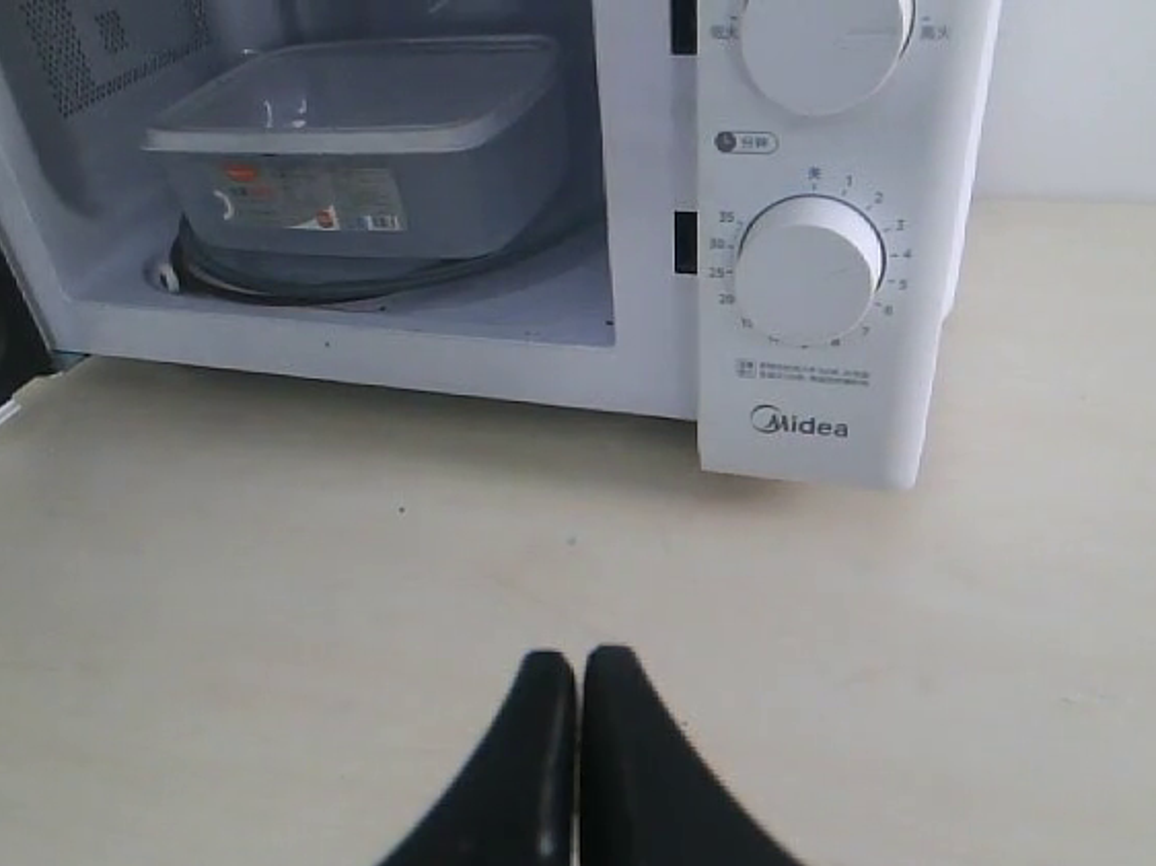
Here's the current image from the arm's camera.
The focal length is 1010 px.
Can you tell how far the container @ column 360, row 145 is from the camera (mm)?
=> 430 mm
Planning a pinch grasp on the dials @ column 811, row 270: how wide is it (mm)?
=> 44 mm
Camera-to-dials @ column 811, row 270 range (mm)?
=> 311 mm
